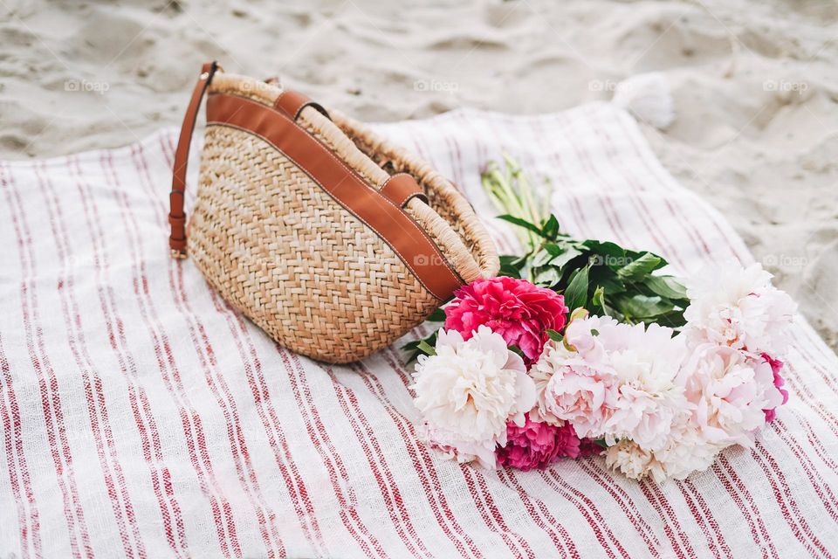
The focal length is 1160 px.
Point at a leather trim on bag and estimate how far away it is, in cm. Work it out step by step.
Pixel: (341, 188)
Endpoints: (212, 93), (462, 284)
Span in pixels = sqrt((462 - 212)^2 + (284 - 93)^2) = 315 px
Actual span: about 34.2 cm
Distance = focal length * actual span / span in pixels = 1160 * 34.2 / 315 = 125.9 cm
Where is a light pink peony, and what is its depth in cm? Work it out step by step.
Pixel: (470, 394)
Endpoints: (465, 460), (481, 326)
Span in pixels = sqrt((481 - 465)^2 + (460 - 326)^2) = 135 px
Actual span: about 13.1 cm
Distance = focal length * actual span / span in pixels = 1160 * 13.1 / 135 = 112.6 cm
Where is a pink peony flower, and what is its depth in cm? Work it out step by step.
Pixel: (508, 312)
Endpoints: (448, 305), (565, 320)
Span in pixels = sqrt((565 - 448)^2 + (320 - 305)^2) = 118 px
Actual span: about 11.7 cm
Distance = focal length * actual span / span in pixels = 1160 * 11.7 / 118 = 115.0 cm
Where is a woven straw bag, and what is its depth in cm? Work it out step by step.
Pixel: (319, 220)
Endpoints: (180, 136), (447, 299)
Span in pixels = sqrt((447 - 180)^2 + (299 - 136)^2) = 313 px
Actual span: about 34.5 cm
Distance = focal length * actual span / span in pixels = 1160 * 34.5 / 313 = 127.9 cm
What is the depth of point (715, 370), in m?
1.142
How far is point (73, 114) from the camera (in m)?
1.722
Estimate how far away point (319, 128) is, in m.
1.302
